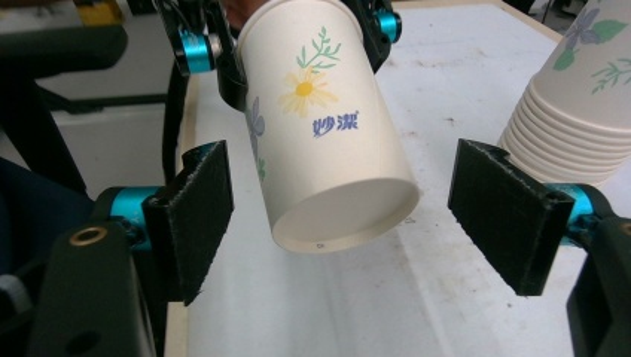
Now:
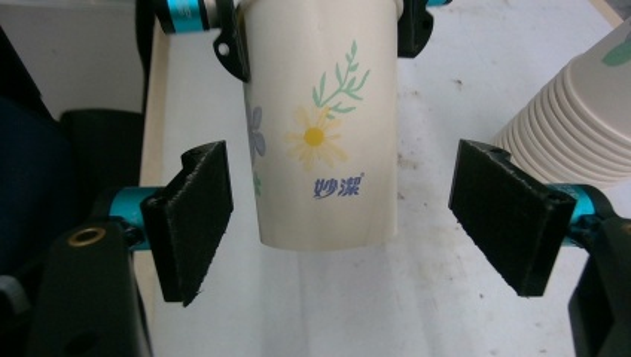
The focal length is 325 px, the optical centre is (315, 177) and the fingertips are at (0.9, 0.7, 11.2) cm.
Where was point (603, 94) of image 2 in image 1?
[564, 94]
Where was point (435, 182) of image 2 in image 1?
[443, 204]
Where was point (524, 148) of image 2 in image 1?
[516, 158]
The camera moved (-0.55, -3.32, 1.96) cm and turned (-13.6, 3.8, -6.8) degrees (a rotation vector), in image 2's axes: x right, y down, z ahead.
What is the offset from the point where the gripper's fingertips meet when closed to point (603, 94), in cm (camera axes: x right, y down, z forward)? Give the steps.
Same point in image 1: (564, 94)
Lens distortion: small
With the camera's turn undone = (564, 94) rotated by (13.6, -3.8, 6.8) degrees = (562, 43)
Shift in y = 43 - 94 = -51 px
Pixels from centre = 43 - 177 = -134 px
Depth = (focal length * move down - pixels from centre * move ahead) / shift = (325 * (-3.32) - (-134) * 1.96) / (-51) = (-1079 - (-262.64)) / (-51) = -816.36 / (-51) = 16.0 cm
Right of the camera: about 14.3 cm
Down from the camera: about -4.2 cm
Offset = (right, down, depth) - fingertips = (14.3, -4.2, 16.0) - (0.9, 0.7, 11.2) = (13.4, -4.9, 4.8) cm
Between the fingers? no
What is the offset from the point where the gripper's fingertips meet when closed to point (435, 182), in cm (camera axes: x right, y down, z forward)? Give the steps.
Same point in image 1: (443, 204)
Lens distortion: small
With the camera's turn undone = (443, 204) rotated by (13.6, -3.8, 6.8) degrees = (420, 140)
Shift in y = 140 - 182 = -42 px
Pixels from centre = 140 - 177 = -37 px
Depth = (focal length * move down - pixels from centre * move ahead) / shift = (325 * (-3.32) - (-37) * 1.96) / (-42) = (-1079 - (-72.52)) / (-42) = -1006.48 / (-42) = 24.0 cm
Right of the camera = (x - centre x) * depth / focal length = (435 - 315) * 24.0 / 325 = 8.9 cm
Down from the camera = (y - centre y) * depth / focal length = (182 - 177) * 24.0 / 325 = 0.4 cm
Offset = (right, down, depth) - fingertips = (8.9, 0.4, 24.0) - (0.9, 0.7, 11.2) = (8.0, -0.3, 12.8) cm
Between the fingers? no
